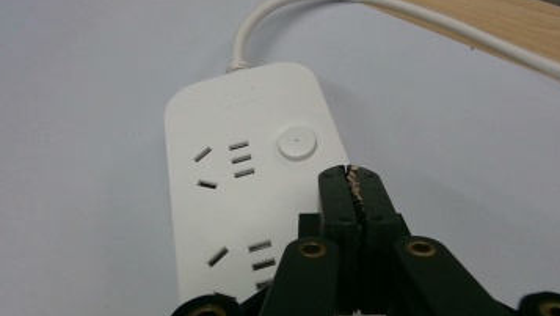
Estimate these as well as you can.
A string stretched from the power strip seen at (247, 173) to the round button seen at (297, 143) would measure 2 centimetres.
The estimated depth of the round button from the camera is 13 centimetres.
